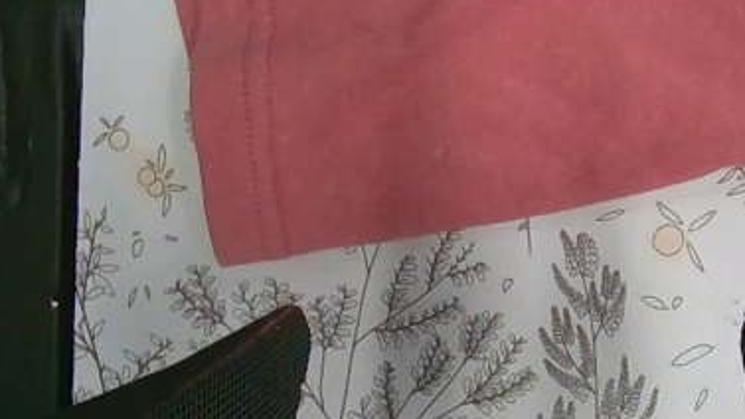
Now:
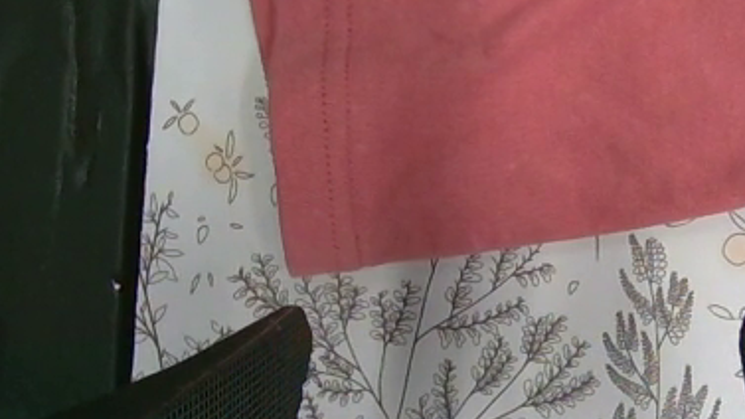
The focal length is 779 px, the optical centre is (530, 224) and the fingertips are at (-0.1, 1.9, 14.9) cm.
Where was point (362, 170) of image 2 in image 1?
[287, 159]
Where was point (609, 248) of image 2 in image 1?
[540, 243]
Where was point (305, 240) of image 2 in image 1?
[231, 229]
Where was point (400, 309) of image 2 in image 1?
[337, 313]
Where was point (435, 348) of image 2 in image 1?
[374, 351]
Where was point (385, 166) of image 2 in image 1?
[310, 154]
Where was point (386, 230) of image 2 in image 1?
[313, 218]
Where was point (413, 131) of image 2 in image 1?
[338, 120]
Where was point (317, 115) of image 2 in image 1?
[240, 105]
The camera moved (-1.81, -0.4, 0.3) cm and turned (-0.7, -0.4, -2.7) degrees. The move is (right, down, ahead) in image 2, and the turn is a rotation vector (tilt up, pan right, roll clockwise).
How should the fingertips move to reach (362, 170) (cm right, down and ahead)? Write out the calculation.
Same point in image 1: (287, 159)
Lens distortion: small
Without the rotation = (287, 159) rotated by (0.7, 0.4, 2.7) degrees = (296, 138)
Parallax in x = 296 - 362 = -66 px
Pixels from centre = 296 - 530 = -234 px
Depth = (focal length · move right - pixels from centre · move ahead) / parallax = (779 · (-1.81) - (-234) · 0.3) / (-66) = (-1409.99 - (-70.2)) / (-66) = -1339.79 / (-66) = 20.3 cm
Right of the camera = (x - centre x) · depth / focal length = (362 - 530) · 20.3 / 779 = -4.4 cm
Down from the camera = (y - centre y) · depth / focal length = (170 - 224) · 20.3 / 779 = -1.4 cm
Offset = (right, down, depth) - fingertips = (-4.4, -1.4, 20.3) - (-0.1, 1.9, 14.9) = (-4.3, -3.3, 5.4) cm
Would the fingertips close on that exact spot? no
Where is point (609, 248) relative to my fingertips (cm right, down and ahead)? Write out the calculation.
Same point in image 1: (540, 243)
Lens distortion: small
Without the rotation = (540, 243) rotated by (0.7, 0.4, 2.7) degrees = (545, 234)
Parallax in x = 545 - 609 = -64 px
Pixels from centre = 545 - 530 = 15 px
Depth = (focal length · move right - pixels from centre · move ahead) / parallax = (779 · (-1.81) - 15 · 0.3) / (-64) = (-1409.99 - 4.5) / (-64) = -1414.49 / (-64) = 22.1 cm
Right of the camera = (x - centre x) · depth / focal length = (609 - 530) · 22.1 / 779 = 2.2 cm
Down from the camera = (y - centre y) · depth / focal length = (248 - 224) · 22.1 / 779 = 0.7 cm
Offset = (right, down, depth) - fingertips = (2.2, 0.7, 22.1) - (-0.1, 1.9, 14.9) = (2.3, -1.2, 7.2) cm
Would the fingertips close on that exact spot? no
